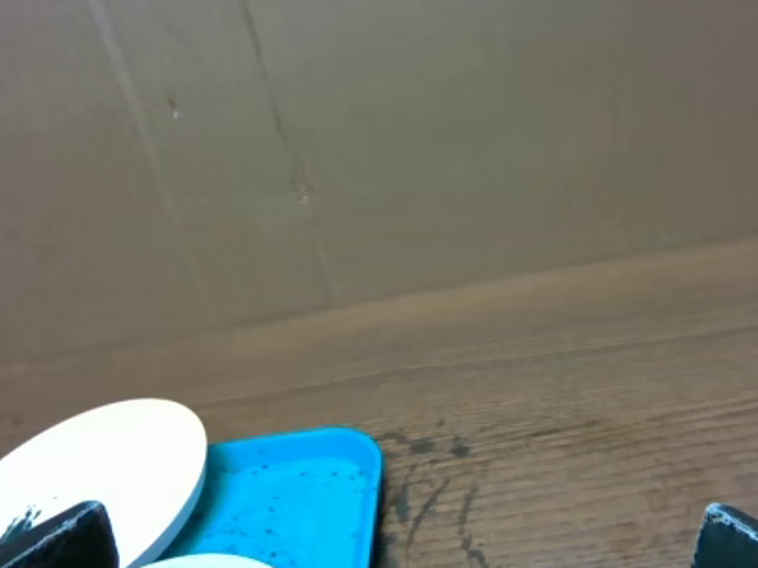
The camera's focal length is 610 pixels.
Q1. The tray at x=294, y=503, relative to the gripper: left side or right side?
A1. Left, as far as I can tell.

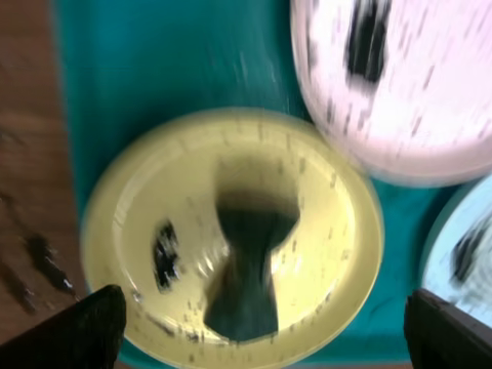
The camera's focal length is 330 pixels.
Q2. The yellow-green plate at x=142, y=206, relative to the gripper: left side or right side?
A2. Left, as far as I can tell.

